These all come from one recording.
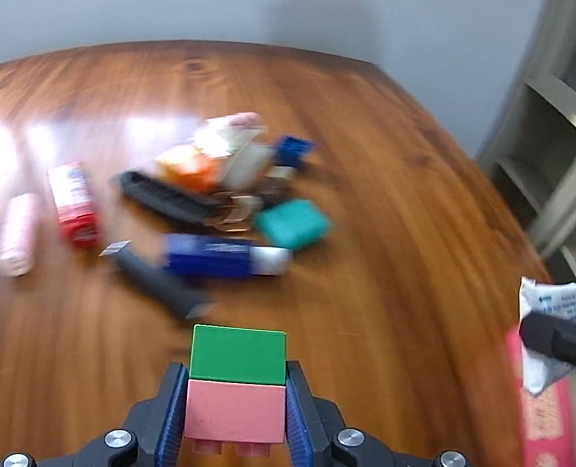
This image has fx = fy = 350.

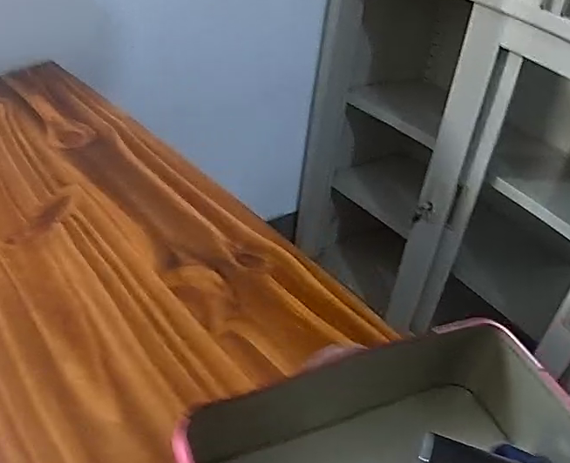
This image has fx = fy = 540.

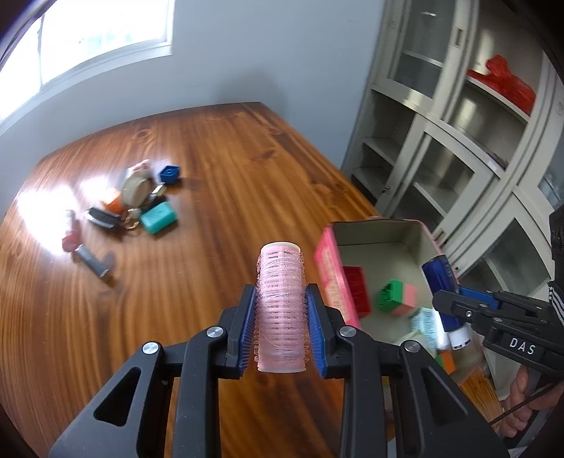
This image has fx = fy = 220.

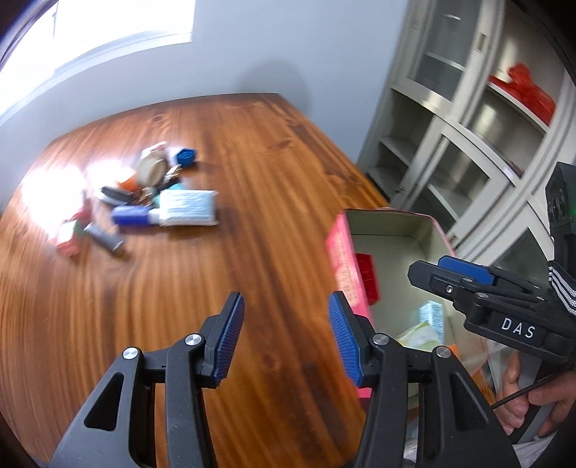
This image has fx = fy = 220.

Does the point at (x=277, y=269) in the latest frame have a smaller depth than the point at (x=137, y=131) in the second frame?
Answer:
yep
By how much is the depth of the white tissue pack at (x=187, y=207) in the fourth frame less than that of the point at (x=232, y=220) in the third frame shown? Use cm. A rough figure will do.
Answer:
5
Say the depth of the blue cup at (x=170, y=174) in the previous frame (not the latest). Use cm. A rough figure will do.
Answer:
35
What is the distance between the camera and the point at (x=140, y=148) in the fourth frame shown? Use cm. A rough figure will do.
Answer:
40
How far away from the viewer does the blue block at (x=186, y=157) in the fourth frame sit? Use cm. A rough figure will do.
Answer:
35
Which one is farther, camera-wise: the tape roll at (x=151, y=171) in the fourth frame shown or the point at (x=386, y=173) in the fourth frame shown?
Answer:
point at (x=386, y=173) in the fourth frame shown
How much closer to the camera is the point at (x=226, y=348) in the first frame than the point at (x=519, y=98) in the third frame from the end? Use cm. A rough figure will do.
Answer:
80
